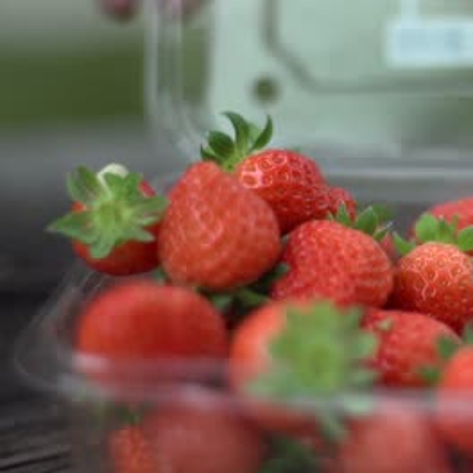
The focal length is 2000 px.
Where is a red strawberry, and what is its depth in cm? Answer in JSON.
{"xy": [149, 325], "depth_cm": 43.0}
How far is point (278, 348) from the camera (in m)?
0.406
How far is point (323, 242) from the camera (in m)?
0.483
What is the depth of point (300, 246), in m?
0.484
